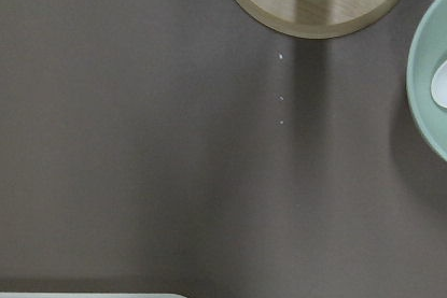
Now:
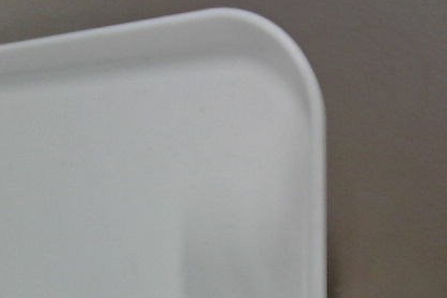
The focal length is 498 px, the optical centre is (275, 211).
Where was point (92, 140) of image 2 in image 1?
out of view
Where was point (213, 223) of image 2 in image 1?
out of view
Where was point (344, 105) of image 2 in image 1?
out of view
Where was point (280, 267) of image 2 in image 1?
out of view
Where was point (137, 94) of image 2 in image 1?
out of view
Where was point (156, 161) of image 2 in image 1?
out of view
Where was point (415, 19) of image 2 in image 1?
out of view
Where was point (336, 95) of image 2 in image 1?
out of view
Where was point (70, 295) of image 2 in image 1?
out of view
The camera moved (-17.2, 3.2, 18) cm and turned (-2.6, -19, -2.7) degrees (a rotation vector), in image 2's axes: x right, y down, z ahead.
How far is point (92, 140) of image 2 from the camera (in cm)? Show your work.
Same point in image 1: out of view, so can't triangulate
Depth ≈ 20.0 cm
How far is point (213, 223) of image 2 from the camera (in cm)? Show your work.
Same point in image 1: out of view, so can't triangulate
Depth ≈ 18.8 cm
